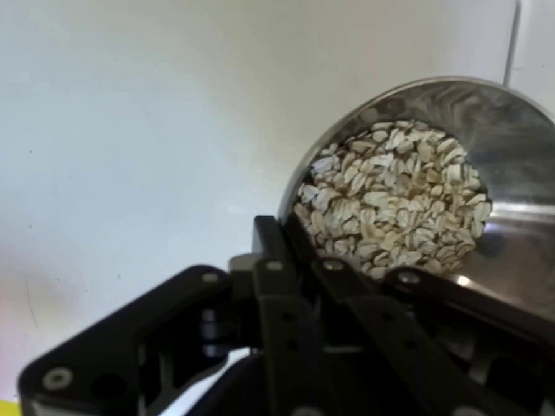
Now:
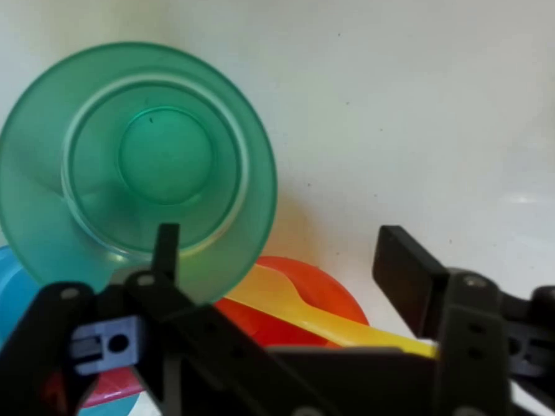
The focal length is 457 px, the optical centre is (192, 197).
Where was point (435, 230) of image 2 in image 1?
[99, 265]
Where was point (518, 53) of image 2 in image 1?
[175, 72]
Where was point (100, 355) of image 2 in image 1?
on the gripper
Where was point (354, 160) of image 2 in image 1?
[0, 185]
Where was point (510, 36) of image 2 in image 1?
[166, 53]
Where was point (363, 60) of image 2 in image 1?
[3, 70]
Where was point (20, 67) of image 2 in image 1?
out of view
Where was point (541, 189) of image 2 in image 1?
[208, 220]
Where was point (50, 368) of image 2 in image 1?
on the gripper
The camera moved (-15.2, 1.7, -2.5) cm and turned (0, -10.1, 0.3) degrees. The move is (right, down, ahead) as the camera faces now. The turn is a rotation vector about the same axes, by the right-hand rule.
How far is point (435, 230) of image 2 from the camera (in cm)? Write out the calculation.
Match in image 1: (99, 265)
Lens distortion: small
With the camera's turn undone = (99, 265) rotated by (0, 10.1, -0.3) degrees = (181, 264)
Shift in x = 181 - 435 = -254 px
Pixels from centre = 181 - 192 = -11 px
Depth = (focal length * move right - pixels from centre * move ahead) / shift = (457 * (-15.2) - (-11) * (-2.5)) / (-254) = (-6946.4 - 27.5) / (-254) = -6973.9 / (-254) = 27.5 cm
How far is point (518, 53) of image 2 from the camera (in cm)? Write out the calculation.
Match in image 1: (175, 72)
Lens distortion: small
With the camera's turn undone = (175, 72) rotated by (0, 10.1, -0.3) degrees = (255, 71)
Shift in x = 255 - 518 = -263 px
Pixels from centre = 255 - 192 = 63 px
Depth = (focal length * move right - pixels from centre * move ahead) / shift = (457 * (-15.2) - 63 * (-2.5)) / (-263) = (-6946.4 - (-157.5)) / (-263) = -6788.9 / (-263) = 25.8 cm
